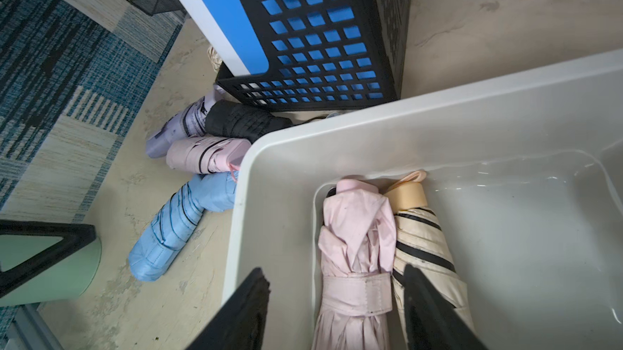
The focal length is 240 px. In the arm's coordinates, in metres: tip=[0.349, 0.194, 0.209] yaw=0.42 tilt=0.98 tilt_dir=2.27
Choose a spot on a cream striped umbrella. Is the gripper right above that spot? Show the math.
Cream striped umbrella: pixel (425, 242)
Where the gripper would land: (396, 278)
Gap right in the picture ≈ 0.030 m
Gap up in the picture ≈ 0.028 m
Picture right, in the arm's axes = (cos(yaw), sin(yaw)) = (cos(0.42), sin(0.42)) = (0.913, 0.408)
Picture up, in the arm's axes = (-sin(yaw), cos(yaw)) = (-0.408, 0.913)
Move = gap right · picture right + gap up · picture up = 0.030 · (0.913, 0.408) + 0.028 · (-0.408, 0.913) = (0.016, 0.038) m
Target = tip + move = (0.349, 0.194) + (0.016, 0.038) = (0.365, 0.232) m
Length of the move = √(0.016² + 0.038²) = 0.041 m
Lined up (within 0.02 m)? 0.041 ≥ 0.02, so no
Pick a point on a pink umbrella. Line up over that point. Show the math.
Pink umbrella: pixel (357, 231)
Where the gripper would land: (396, 278)
Gap right in the picture ≈ -0.028 m
Gap up in the picture ≈ 0.036 m
Picture right, in the arm's axes = (cos(yaw), sin(yaw)) = (cos(0.42), sin(0.42)) = (0.913, 0.408)
Picture up, in the arm's axes = (-sin(yaw), cos(yaw)) = (-0.408, 0.913)
Move = gap right · picture right + gap up · picture up = -0.028 · (0.913, 0.408) + 0.036 · (-0.408, 0.913) = (-0.040, 0.021) m
Target = tip + move = (0.349, 0.194) + (-0.040, 0.021) = (0.309, 0.215) m
Length of the move = √((-0.040)² + 0.021²) = 0.045 m
Lined up to begin with (within 0.02 m)? 0.045 ≥ 0.02, so no
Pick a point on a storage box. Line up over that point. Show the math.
Storage box: pixel (439, 110)
Where the gripper would land: (396, 278)
Gap right in the picture ≈ 0.054 m
Gap up in the picture ≈ 0.096 m
Picture right, in the arm's axes = (cos(yaw), sin(yaw)) = (cos(0.42), sin(0.42)) = (0.913, 0.408)
Picture up, in the arm's axes = (-sin(yaw), cos(yaw)) = (-0.408, 0.913)
Move = gap right · picture right + gap up · picture up = 0.054 · (0.913, 0.408) + 0.096 · (-0.408, 0.913) = (0.010, 0.110) m
Target = tip + move = (0.349, 0.194) + (0.010, 0.110) = (0.359, 0.304) m
Length of the move = √(0.010² + 0.110²) = 0.110 m
Lined up to begin with (within 0.02 m)? 0.110 ≥ 0.02, so no
